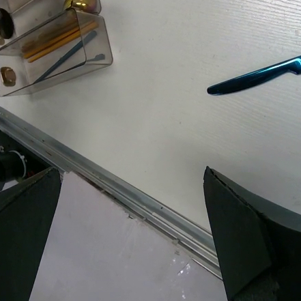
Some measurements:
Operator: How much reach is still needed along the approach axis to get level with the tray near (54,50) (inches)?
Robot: 13.8 in
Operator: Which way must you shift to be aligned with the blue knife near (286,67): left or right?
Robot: Right
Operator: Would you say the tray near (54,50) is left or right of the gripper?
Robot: Left
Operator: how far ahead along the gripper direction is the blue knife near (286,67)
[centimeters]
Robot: 16.9 cm
